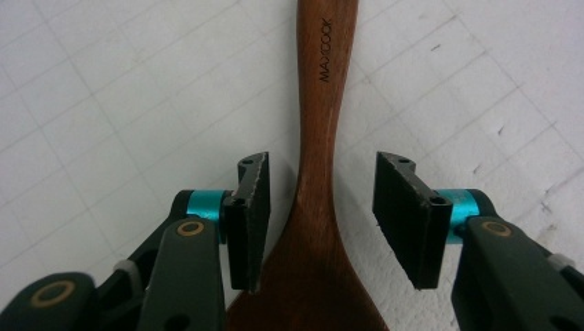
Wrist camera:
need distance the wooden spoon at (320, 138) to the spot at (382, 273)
about 5.7 cm
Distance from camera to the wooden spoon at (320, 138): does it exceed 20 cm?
no
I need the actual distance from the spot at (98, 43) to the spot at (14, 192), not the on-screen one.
about 6.7 cm
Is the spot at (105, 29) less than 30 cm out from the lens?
yes
